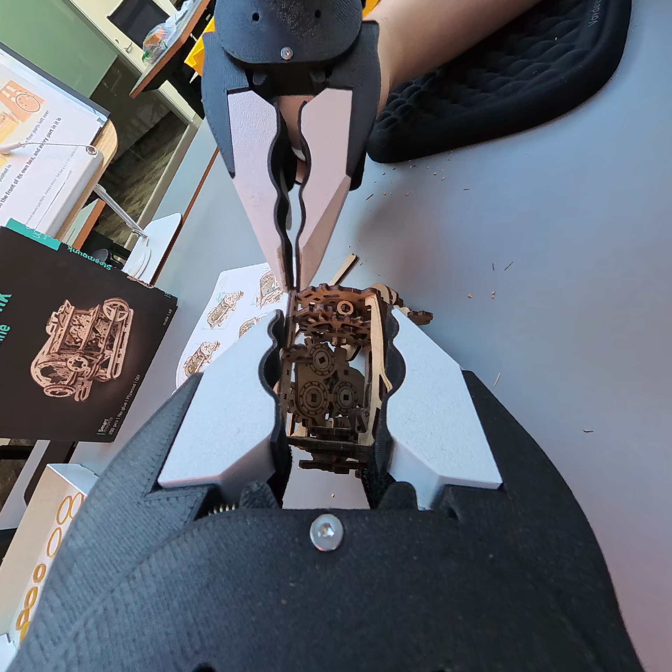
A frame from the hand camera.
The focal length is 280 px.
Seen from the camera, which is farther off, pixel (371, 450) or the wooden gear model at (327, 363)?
the wooden gear model at (327, 363)
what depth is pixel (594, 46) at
17.4 centimeters
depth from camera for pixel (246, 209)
15.1 centimeters
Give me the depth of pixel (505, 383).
15.1 centimeters
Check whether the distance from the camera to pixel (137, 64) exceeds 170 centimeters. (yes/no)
yes
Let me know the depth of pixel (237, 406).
8.0 centimeters
